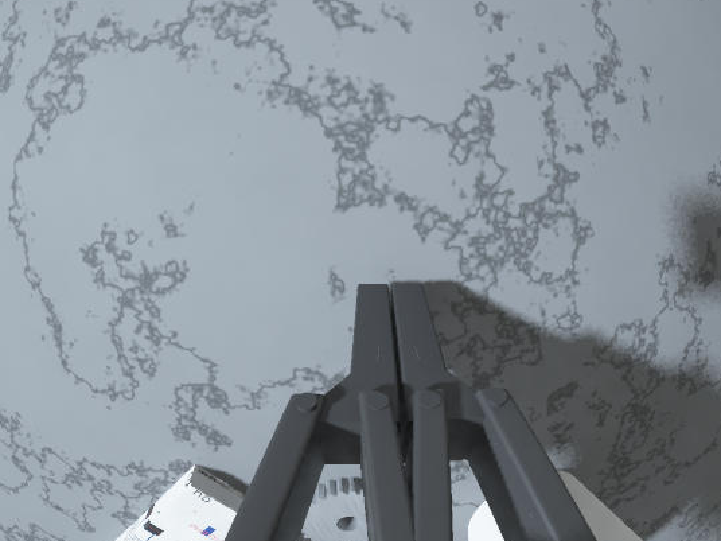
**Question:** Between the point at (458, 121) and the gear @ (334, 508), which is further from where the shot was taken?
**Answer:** The gear @ (334, 508).

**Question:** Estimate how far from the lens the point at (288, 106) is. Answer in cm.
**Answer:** Roughly 11.7cm.

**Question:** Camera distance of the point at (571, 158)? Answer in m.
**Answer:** Roughly 0.129m.

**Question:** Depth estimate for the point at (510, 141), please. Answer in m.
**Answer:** Roughly 0.126m.

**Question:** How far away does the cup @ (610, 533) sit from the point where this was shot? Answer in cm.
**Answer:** Roughly 12.1cm.

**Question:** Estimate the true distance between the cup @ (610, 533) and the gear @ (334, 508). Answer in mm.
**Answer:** Roughly 110mm.

